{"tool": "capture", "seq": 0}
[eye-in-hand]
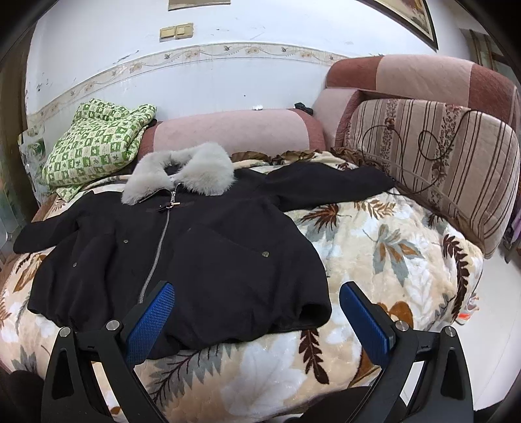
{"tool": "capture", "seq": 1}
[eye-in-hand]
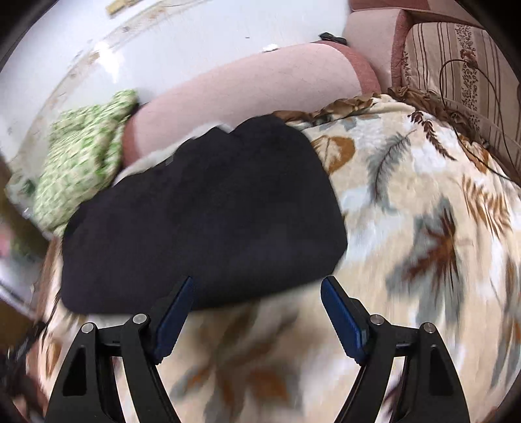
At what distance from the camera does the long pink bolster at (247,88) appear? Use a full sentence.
The depth of the long pink bolster at (247,88) is 404 mm.
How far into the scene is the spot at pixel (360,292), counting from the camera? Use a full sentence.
The distance between the lens and the spot at pixel (360,292) is 177 mm.
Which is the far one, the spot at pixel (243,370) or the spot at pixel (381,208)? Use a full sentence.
Of the spot at pixel (243,370) and the spot at pixel (381,208), the camera is farther from the spot at pixel (381,208).
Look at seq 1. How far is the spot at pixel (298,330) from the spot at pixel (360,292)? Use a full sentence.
Between the spot at pixel (298,330) and the spot at pixel (360,292), the distance is 74 mm.
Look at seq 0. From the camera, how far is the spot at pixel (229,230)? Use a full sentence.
In camera coordinates, the spot at pixel (229,230) has a depth of 332 mm.
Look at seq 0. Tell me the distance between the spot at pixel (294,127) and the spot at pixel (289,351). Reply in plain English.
Straight-line distance, the spot at pixel (294,127) to the spot at pixel (289,351): 800 mm.
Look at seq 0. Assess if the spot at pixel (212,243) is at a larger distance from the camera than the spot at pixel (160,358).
yep
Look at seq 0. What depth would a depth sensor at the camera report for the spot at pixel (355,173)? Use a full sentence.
The distance from the camera to the spot at pixel (355,173) is 504 mm.
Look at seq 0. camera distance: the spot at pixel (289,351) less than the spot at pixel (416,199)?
yep
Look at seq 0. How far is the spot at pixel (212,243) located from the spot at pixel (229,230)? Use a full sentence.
The distance separating the spot at pixel (212,243) and the spot at pixel (229,230) is roughly 61 mm.
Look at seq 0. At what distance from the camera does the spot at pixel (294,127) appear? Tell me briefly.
The depth of the spot at pixel (294,127) is 760 mm.
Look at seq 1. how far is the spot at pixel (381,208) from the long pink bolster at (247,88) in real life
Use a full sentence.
From the long pink bolster at (247,88) to the spot at pixel (381,208) it is 403 mm.
